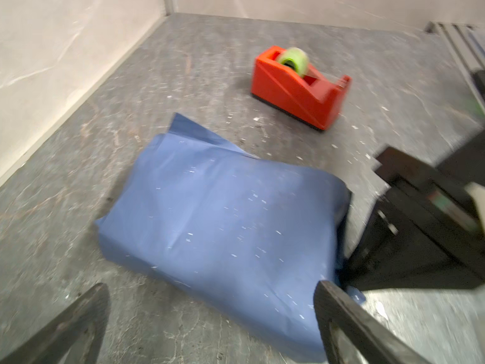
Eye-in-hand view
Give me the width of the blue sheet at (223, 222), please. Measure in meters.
0.139 meters
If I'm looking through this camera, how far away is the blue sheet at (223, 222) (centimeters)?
18.4 centimeters
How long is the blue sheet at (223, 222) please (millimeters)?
200 millimeters
